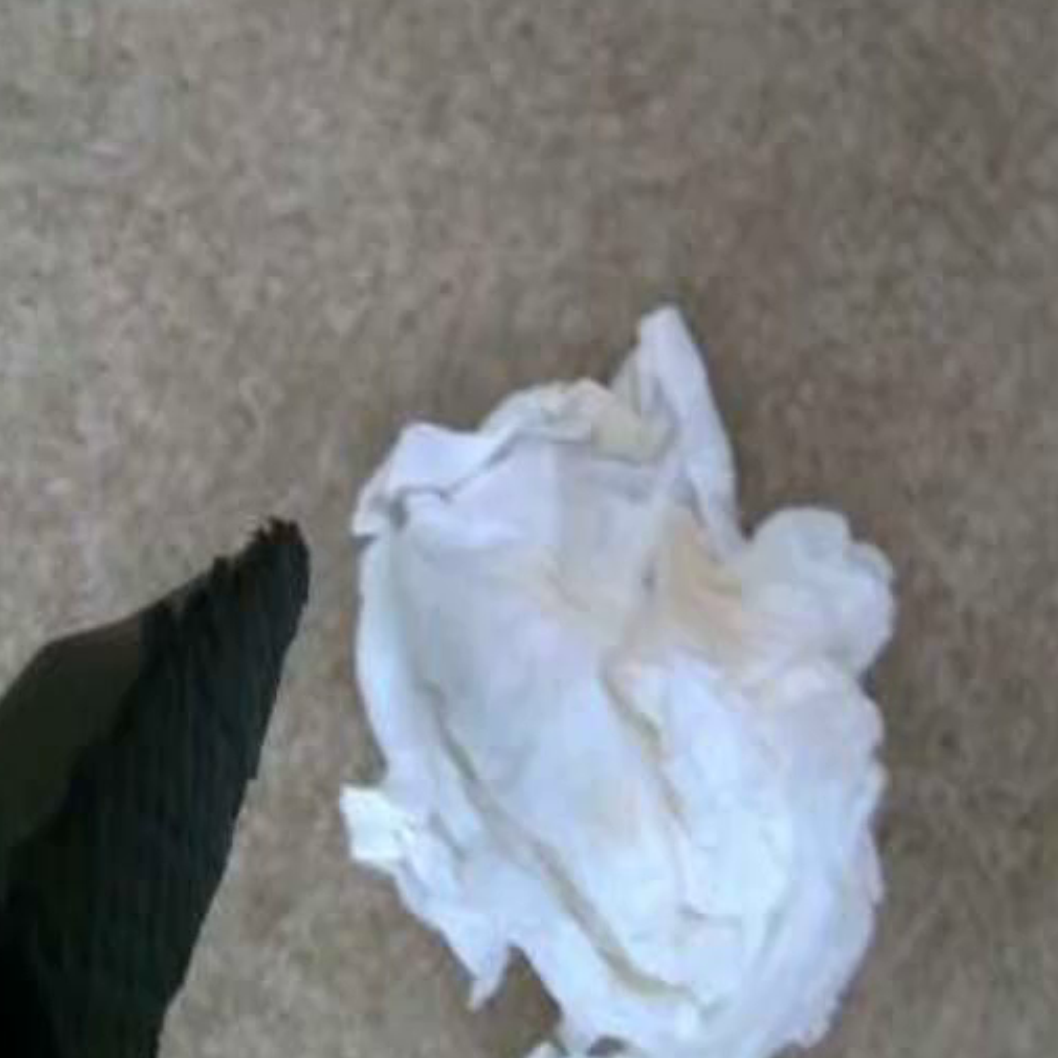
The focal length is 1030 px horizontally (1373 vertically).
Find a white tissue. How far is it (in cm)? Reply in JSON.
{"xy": [623, 715], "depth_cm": 12.2}
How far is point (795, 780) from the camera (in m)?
0.120
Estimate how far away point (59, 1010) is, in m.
0.075
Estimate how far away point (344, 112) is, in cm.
13.5
